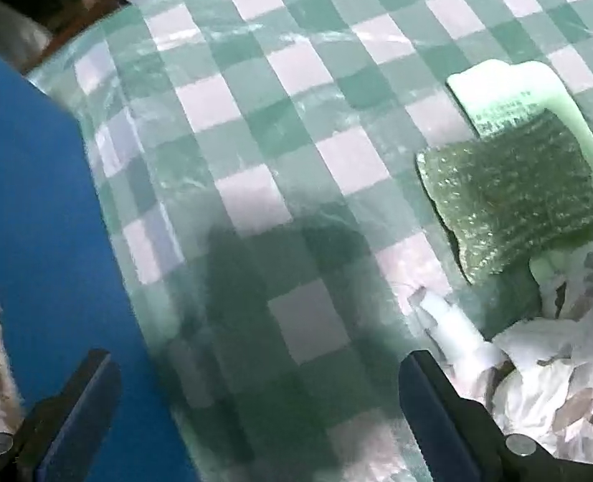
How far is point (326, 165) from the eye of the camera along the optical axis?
9.31 inches

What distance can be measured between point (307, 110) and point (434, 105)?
7.7 centimetres

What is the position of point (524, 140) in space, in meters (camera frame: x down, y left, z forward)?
(-0.056, -0.132, 0.224)

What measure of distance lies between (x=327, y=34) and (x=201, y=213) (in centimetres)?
14.0

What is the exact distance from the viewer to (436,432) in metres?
0.08

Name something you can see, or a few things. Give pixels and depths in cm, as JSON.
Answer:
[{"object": "blue-sided cardboard box", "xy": [38, 242], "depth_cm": 15.5}, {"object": "checked table", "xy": [404, 3], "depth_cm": 26.1}, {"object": "green bubble-wrap sheet", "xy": [512, 201], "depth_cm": 21.4}]

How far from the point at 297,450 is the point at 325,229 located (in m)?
0.11

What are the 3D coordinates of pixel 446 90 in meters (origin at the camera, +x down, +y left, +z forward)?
(-0.091, -0.093, 0.246)

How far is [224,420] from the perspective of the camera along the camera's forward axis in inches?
7.80

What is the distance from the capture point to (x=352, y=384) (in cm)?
20.2

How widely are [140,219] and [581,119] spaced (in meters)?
0.28

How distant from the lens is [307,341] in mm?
208

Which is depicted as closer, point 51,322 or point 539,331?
point 51,322

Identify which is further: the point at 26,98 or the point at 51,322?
the point at 26,98

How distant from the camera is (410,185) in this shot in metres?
0.23

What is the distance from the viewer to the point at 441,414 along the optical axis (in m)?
0.08

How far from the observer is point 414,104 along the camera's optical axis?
245 millimetres

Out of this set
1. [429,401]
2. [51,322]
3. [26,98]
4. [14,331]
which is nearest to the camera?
[429,401]
